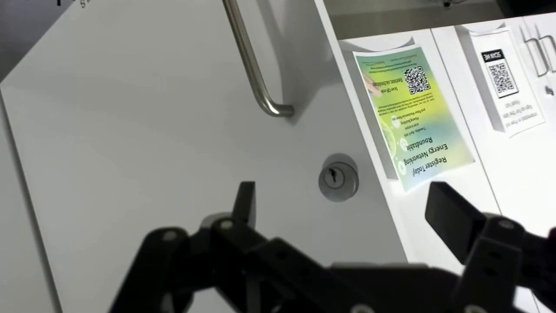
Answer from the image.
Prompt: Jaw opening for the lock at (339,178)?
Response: 2.2 cm.

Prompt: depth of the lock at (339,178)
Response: 18.0 cm.

